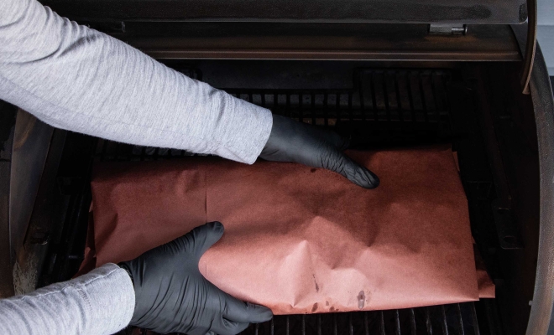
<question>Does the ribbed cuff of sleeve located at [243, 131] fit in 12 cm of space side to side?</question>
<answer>Yes.</answer>
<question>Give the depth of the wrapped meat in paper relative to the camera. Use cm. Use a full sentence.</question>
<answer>The depth of the wrapped meat in paper is 94 cm.</answer>
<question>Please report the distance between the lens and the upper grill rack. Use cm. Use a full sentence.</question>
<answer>From where the picture was taken, the upper grill rack is about 112 cm away.</answer>
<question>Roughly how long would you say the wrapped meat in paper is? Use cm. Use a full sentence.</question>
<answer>A ruler laid along the wrapped meat in paper would read about 50 cm.</answer>
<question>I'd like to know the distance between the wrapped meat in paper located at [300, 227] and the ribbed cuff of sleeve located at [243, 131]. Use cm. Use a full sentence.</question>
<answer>The ribbed cuff of sleeve located at [243, 131] lies at a distance from the wrapped meat in paper located at [300, 227] of about 15 cm.</answer>
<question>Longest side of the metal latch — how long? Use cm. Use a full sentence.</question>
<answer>The longest visible dimension of the metal latch is 5 cm.</answer>
